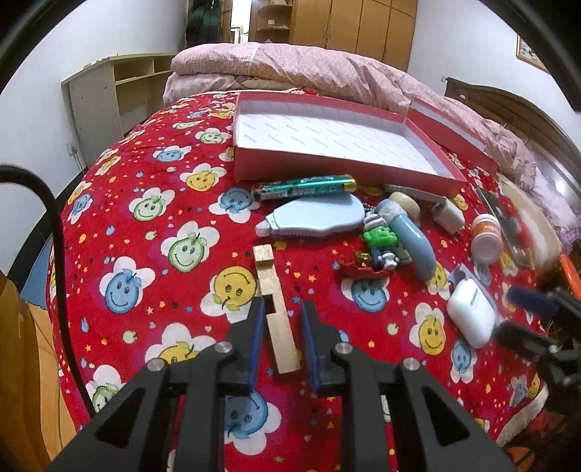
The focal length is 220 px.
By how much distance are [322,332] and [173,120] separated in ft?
1.120

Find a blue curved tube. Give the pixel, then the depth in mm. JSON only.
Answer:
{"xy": [412, 239], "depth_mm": 140}

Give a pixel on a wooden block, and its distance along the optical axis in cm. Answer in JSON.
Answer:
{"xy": [275, 305], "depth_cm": 12.2}

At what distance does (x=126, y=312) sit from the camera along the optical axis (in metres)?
0.107

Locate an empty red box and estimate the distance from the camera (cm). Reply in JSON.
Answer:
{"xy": [337, 139], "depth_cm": 25.0}

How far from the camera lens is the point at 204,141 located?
212 millimetres

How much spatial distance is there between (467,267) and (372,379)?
189 millimetres

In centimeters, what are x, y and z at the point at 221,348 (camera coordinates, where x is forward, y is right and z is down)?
(7.7, -2.3, 3.8)

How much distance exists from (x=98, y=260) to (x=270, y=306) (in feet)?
0.417

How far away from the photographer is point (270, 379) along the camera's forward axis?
0.103 meters

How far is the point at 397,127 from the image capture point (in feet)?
1.005

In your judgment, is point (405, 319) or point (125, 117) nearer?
point (405, 319)

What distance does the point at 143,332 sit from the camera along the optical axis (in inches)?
4.09

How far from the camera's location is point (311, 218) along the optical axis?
0.503ft

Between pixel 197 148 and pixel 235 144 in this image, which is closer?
pixel 235 144

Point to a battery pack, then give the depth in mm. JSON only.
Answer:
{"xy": [303, 186], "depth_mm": 160}

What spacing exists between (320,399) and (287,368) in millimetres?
26

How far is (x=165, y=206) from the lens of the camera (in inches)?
6.27

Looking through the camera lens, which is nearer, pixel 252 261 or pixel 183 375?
pixel 183 375

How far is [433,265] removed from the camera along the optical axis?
0.437 ft

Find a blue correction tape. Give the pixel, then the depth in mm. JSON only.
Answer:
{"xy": [313, 219], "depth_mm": 153}

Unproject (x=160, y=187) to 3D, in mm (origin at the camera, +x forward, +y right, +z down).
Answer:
(170, -106, -53)
